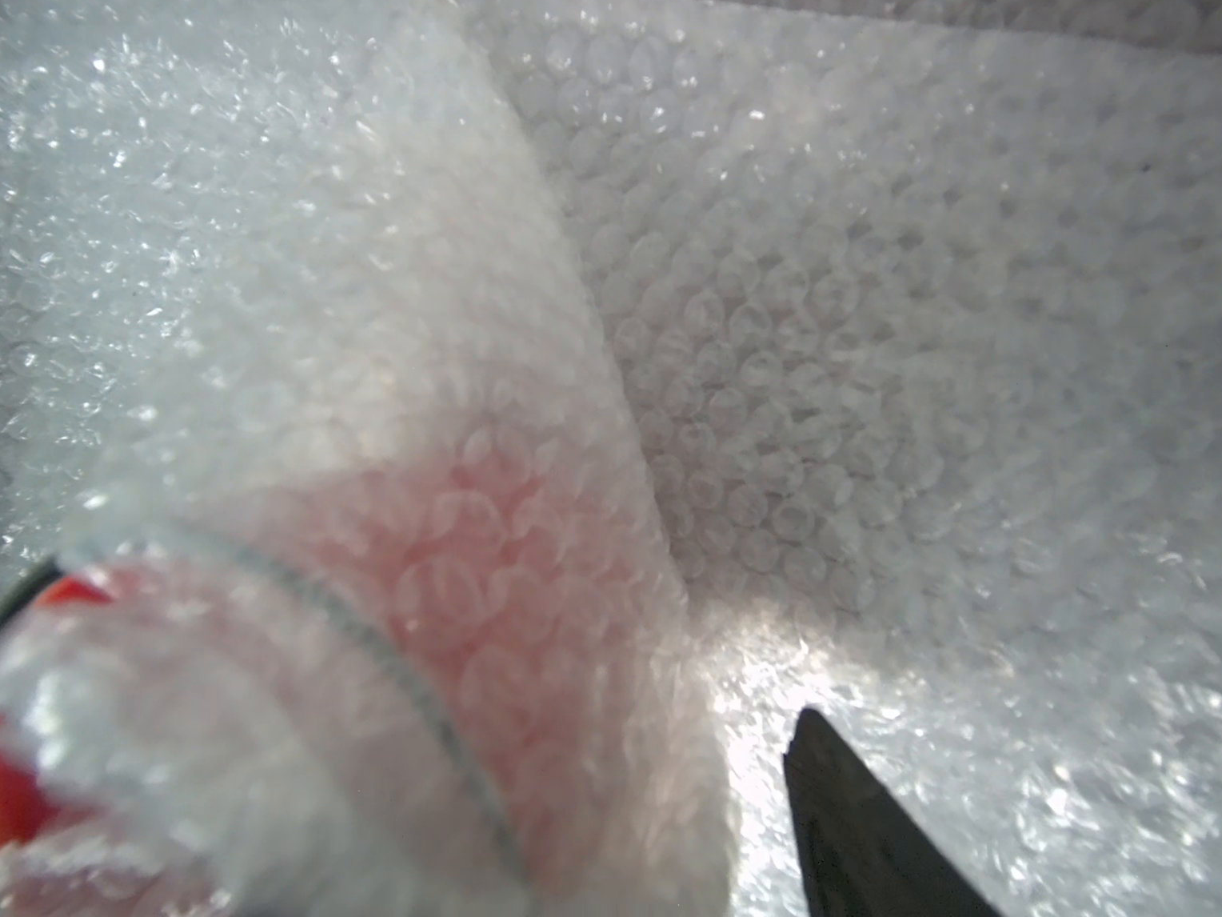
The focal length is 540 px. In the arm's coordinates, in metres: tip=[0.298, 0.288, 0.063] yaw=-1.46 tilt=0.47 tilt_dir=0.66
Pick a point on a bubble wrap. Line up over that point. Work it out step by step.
Bubble wrap: pixel (991, 291)
Going straight down, the gripper lands at: (656, 639)
Gap right in the picture ~ 0.068 m
Gap up in the picture ~ 0.077 m
Picture right, in the arm's axes = (cos(yaw), sin(yaw)) = (cos(-1.46), sin(-1.46)) = (0.111, -0.994)
Picture up, in the arm's axes = (-sin(yaw), cos(yaw)) = (0.994, 0.111)
Move = gap right * picture right + gap up * picture up = 0.068 * (0.111, -0.994) + 0.077 * (0.994, 0.111) = (0.084, -0.059) m
Goal = tip + move = (0.298, 0.288) + (0.084, -0.059) = (0.382, 0.229) m
Distance to move = sqrt(0.084**2 + (-0.059)**2) = 0.103 m
Lined up to begin with (within 0.02 m)? 0.103 >= 0.02, so no
